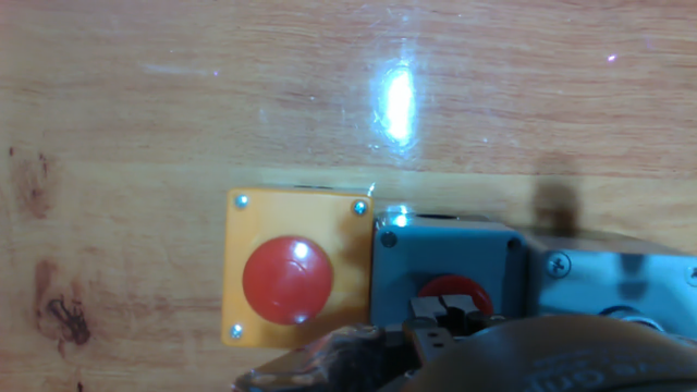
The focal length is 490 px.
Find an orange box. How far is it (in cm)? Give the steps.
Position in the image: (296, 293)
Opposite edges: (225, 265), (370, 271)
Size in pixels = √((370 − 225)² + (271 − 265)²) = 145 px
Real size ≈ 7.1 cm
Distance = focal length × real size ÷ size in pixels = 490 × 7.1 ÷ 145 = 24.0 cm
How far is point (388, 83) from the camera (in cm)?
29.7
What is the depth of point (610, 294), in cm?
21.4
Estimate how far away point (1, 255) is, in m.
0.315
